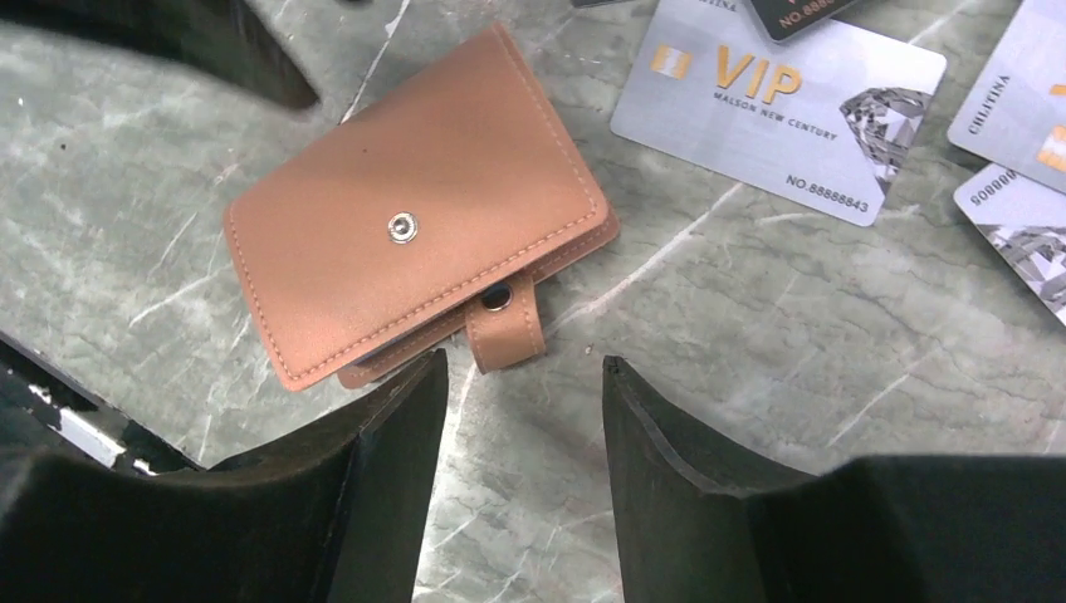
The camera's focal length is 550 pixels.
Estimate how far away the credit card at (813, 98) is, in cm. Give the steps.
Physical size ≈ 8.6 cm
Opposite edges: (645, 34), (913, 136)
Apparent size = √((913 - 645)² + (136 - 34)²) = 287 px
Depth = focal length × physical size / apparent size = 550 × 8.6 / 287 = 16.5 cm
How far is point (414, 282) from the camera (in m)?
0.149
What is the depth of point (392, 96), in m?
0.162
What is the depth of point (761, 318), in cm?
16.8
